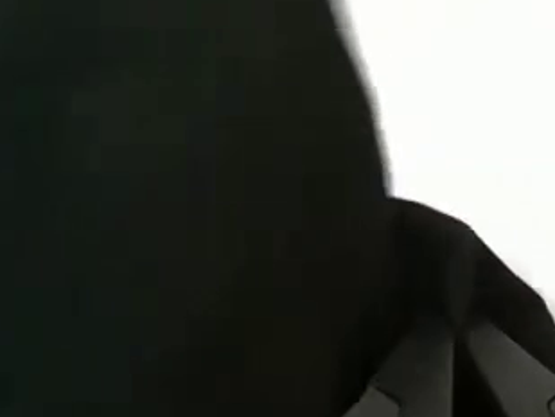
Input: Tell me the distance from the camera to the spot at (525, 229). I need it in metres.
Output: approximately 0.112 meters
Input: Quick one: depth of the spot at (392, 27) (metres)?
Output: approximately 0.127 meters
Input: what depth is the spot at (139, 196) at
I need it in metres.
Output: approximately 0.137 meters
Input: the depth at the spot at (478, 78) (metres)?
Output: approximately 0.119 meters
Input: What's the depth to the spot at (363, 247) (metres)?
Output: approximately 0.121 meters
